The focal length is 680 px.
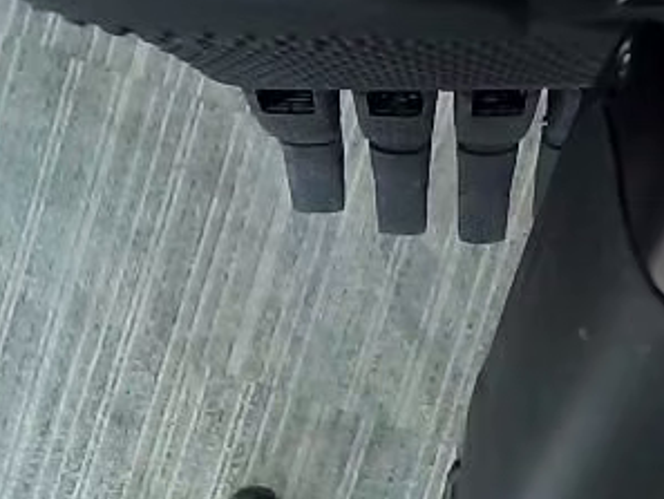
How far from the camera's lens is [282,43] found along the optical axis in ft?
0.270

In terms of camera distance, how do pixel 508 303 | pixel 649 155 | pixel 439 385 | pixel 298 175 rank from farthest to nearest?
pixel 439 385 > pixel 298 175 > pixel 508 303 > pixel 649 155

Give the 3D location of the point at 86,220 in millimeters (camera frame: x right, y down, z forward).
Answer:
(-211, -28, 636)

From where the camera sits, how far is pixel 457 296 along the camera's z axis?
58.9cm

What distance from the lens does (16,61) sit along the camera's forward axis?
63.0cm

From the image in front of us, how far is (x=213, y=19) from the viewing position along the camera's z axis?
7.2 cm

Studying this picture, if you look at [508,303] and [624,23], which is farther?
[508,303]

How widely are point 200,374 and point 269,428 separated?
7.8 cm

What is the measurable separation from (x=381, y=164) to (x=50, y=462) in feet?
1.994

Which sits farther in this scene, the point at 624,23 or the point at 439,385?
the point at 439,385

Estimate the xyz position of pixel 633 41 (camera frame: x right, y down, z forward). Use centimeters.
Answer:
(3.0, -2.1, 6.2)

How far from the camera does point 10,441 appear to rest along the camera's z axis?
670mm

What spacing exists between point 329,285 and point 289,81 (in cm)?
51.4

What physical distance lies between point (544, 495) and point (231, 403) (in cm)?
57.9

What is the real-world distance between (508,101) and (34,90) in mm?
602

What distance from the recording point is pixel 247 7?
0.220 ft

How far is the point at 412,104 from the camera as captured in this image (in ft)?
0.401

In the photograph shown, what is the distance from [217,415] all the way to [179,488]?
0.075 m

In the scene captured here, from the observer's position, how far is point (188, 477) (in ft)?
2.126

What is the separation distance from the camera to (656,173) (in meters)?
0.057

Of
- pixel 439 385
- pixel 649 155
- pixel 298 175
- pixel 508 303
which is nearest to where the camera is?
pixel 649 155

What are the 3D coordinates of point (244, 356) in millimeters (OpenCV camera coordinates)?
(-74, 93, 627)

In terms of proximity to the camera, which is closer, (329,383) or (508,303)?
(508,303)
